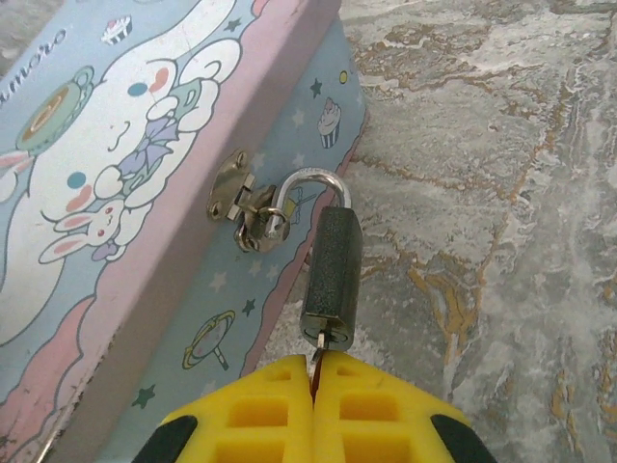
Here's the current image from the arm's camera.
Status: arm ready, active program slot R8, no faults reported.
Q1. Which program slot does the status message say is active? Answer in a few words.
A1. Slot R8

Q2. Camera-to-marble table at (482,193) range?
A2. It's roughly 14.5cm from the lens.

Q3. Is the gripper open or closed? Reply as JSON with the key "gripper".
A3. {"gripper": "closed"}

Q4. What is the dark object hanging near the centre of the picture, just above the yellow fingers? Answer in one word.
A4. Padlock

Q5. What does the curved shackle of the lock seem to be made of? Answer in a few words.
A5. Shiny silvery metal

